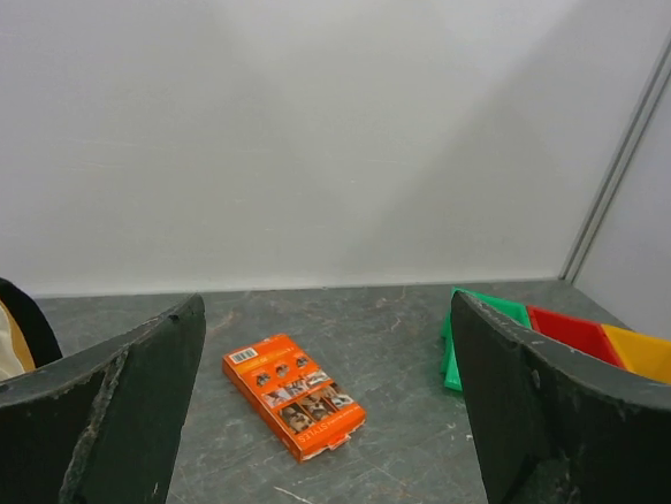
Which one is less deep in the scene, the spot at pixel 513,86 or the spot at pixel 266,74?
The spot at pixel 266,74.
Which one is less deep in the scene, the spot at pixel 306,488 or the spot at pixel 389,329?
The spot at pixel 306,488.
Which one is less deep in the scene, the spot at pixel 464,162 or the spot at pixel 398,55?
The spot at pixel 398,55.
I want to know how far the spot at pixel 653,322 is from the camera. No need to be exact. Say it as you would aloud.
Eight hundred eighty-four millimetres.
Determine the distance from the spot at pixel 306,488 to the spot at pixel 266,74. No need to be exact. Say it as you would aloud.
Five hundred forty-four millimetres.
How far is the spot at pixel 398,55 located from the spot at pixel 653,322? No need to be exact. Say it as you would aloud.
Seven hundred fourteen millimetres.
